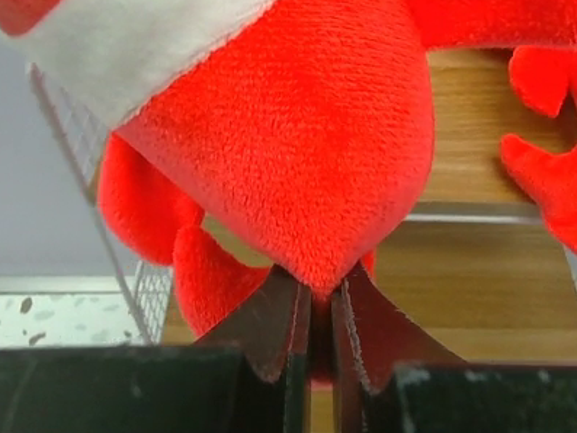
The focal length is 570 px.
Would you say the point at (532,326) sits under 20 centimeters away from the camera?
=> no
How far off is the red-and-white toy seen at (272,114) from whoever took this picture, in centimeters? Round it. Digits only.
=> 10
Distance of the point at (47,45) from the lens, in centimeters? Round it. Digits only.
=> 10
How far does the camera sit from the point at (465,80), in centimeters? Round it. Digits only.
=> 29
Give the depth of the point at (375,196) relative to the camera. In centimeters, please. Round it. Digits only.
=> 11
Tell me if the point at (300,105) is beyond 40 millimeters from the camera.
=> yes
